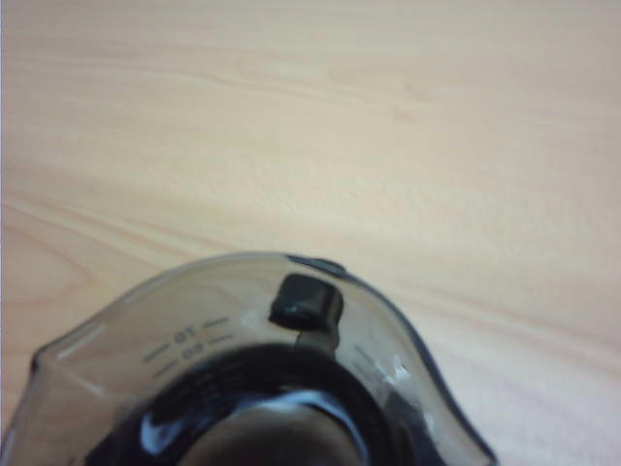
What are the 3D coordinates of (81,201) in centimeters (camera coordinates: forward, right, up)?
(20.8, -11.0, 1.4)

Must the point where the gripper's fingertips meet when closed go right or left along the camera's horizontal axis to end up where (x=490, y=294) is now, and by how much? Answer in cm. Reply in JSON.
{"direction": "right", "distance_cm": 6.9}

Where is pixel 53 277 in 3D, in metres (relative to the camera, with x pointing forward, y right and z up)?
(0.175, -0.103, -0.018)

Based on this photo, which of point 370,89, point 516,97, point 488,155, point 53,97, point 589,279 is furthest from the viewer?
point 53,97

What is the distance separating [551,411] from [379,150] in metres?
0.133

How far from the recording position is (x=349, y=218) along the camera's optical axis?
18.4 centimetres

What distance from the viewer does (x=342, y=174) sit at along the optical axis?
20.6 cm

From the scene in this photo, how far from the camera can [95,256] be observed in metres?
0.181

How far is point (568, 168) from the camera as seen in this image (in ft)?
0.636

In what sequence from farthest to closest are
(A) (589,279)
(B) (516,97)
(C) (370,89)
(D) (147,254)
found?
1. (C) (370,89)
2. (B) (516,97)
3. (D) (147,254)
4. (A) (589,279)

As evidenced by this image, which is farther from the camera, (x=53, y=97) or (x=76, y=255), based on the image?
(x=53, y=97)

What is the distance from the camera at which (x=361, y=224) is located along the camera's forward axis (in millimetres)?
181

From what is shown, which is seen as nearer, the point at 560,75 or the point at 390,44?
the point at 560,75

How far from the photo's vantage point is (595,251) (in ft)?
0.527

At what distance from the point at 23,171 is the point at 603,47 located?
13.46 inches

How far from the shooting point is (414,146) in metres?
0.216

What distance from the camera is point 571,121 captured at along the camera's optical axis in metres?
0.219

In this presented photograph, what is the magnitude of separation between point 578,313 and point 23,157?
27.0 centimetres

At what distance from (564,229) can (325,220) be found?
0.302 ft

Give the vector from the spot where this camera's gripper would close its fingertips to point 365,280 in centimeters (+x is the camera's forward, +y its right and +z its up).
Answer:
(6.5, 2.7, 2.0)

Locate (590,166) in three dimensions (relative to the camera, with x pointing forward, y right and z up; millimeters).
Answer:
(194, 120, 28)

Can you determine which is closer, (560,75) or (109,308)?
(109,308)

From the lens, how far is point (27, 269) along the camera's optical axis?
0.588ft

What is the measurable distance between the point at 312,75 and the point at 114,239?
160mm

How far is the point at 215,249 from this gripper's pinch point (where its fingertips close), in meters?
0.093
